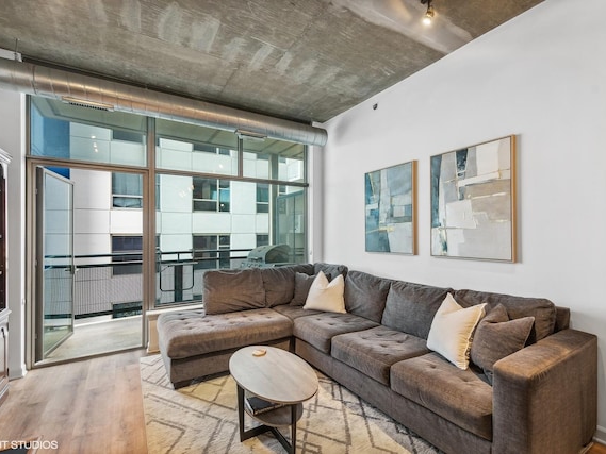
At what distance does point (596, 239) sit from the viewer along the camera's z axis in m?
1.99

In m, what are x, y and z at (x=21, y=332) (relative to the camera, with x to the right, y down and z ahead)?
(-2.71, 1.02, 3.10)

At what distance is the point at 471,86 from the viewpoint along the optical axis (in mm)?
2735

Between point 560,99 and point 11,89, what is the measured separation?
4.34m

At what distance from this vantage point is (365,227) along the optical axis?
3951 mm

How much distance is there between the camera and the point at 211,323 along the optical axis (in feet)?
10.1

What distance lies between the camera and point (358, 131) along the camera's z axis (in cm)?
410

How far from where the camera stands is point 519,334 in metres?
1.90

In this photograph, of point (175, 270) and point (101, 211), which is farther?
point (101, 211)

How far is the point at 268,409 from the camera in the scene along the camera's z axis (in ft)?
6.69

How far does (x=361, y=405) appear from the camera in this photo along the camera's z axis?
2.46 meters

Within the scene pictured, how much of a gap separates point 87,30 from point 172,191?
5.98 ft

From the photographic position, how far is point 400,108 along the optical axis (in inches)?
137

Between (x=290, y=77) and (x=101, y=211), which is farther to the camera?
(x=101, y=211)

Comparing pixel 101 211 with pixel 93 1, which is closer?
pixel 93 1

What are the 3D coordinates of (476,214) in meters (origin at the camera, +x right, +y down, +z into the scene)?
(1.49, -0.11, 2.65)

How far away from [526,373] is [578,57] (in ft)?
6.91

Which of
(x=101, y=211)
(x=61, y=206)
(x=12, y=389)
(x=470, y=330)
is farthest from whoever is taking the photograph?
(x=101, y=211)

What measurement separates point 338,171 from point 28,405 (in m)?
4.02

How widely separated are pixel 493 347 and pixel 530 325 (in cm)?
26

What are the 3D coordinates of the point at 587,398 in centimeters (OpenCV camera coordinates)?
(174, 105, 188)

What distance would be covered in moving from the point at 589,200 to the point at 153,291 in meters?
4.21

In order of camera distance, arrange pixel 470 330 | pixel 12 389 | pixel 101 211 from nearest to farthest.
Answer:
pixel 470 330
pixel 12 389
pixel 101 211
